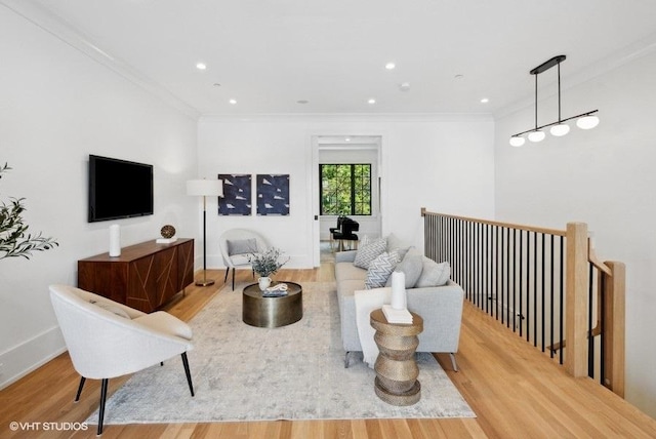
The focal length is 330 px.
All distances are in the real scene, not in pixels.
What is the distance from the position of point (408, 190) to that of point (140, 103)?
4.41 m

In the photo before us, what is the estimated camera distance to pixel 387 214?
20.0ft

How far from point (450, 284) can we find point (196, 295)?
11.1 feet

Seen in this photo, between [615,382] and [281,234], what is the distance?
484 cm

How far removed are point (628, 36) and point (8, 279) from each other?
5722mm

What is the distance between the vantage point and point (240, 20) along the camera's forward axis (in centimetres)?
285

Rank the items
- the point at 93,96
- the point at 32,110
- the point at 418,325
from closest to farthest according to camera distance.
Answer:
the point at 418,325 < the point at 32,110 < the point at 93,96

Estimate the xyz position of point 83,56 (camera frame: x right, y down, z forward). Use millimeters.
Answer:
(-2351, -1563, 3170)

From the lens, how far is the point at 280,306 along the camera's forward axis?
10.9ft

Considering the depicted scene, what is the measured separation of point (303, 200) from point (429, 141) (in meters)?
2.56

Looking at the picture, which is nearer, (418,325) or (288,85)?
(418,325)

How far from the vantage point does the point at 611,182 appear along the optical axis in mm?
3703

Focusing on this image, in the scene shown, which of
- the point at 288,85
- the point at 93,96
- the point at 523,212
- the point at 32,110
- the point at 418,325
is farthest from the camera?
the point at 523,212

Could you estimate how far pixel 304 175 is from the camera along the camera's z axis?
20.0 ft

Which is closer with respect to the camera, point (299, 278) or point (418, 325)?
point (418, 325)

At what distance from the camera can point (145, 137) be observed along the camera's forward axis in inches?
168

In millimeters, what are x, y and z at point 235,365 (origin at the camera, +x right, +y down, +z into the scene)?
(-736, 1159, 2615)

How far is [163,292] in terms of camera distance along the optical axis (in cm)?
373

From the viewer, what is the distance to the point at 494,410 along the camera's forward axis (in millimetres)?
2072

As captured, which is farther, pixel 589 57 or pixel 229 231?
pixel 229 231

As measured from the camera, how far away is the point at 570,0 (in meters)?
2.58

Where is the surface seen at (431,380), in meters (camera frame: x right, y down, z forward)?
(0.76, 1.18, 2.42)

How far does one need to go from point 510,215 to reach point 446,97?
230 cm
